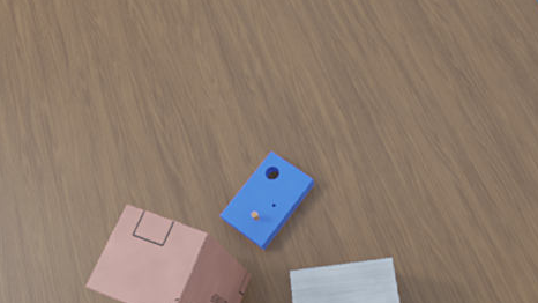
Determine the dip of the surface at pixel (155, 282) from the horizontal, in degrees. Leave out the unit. 0
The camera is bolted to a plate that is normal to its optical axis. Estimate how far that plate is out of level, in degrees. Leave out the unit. 25
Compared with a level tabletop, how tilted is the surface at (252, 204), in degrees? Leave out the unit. 0
